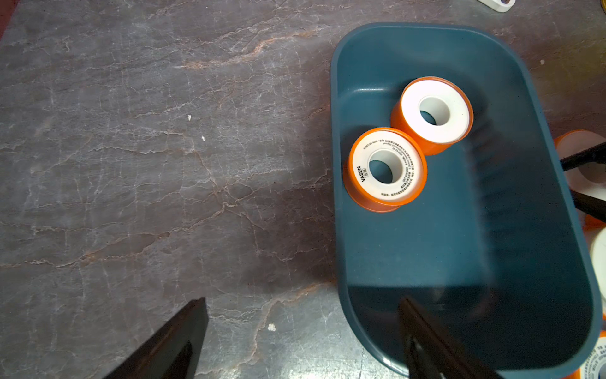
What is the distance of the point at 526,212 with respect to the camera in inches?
6.50

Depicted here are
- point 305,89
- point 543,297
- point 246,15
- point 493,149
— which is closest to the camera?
point 543,297

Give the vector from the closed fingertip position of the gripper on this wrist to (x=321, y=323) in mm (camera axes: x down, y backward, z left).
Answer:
(58, -86, -17)

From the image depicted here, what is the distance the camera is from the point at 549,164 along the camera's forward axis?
154mm

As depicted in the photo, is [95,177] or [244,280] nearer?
[244,280]

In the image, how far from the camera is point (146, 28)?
0.853ft

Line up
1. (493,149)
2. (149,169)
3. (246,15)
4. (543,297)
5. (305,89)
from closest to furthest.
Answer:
(543,297) < (493,149) < (149,169) < (305,89) < (246,15)

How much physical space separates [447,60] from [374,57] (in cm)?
7.4

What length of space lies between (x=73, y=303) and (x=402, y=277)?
284mm

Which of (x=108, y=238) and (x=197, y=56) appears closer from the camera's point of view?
(x=108, y=238)

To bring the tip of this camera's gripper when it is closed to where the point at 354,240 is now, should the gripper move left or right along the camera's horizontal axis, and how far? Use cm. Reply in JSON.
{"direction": "right", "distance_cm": 5.0}

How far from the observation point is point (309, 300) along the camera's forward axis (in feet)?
0.609

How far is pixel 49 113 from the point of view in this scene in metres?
0.226

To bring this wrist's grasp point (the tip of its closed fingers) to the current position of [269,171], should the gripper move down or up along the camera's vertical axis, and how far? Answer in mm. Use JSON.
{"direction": "up", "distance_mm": 66}

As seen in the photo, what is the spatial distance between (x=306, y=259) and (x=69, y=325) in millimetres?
203

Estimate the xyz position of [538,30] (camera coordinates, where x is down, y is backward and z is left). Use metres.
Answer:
(-0.193, -0.278, -0.311)

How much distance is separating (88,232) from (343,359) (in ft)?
0.820

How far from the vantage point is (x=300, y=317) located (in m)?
0.182

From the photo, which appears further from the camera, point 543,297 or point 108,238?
point 108,238

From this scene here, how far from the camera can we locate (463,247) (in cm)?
19.4

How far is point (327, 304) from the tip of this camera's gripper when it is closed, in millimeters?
102

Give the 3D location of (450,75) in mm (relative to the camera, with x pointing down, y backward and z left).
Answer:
(-106, -214, -151)

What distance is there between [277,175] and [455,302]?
190 millimetres

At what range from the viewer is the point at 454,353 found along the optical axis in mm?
64

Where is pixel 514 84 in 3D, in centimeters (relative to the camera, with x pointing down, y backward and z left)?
(-8.1, -17.8, -17.9)

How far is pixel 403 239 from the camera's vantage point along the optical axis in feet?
0.642

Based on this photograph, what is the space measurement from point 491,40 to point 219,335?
32.9cm
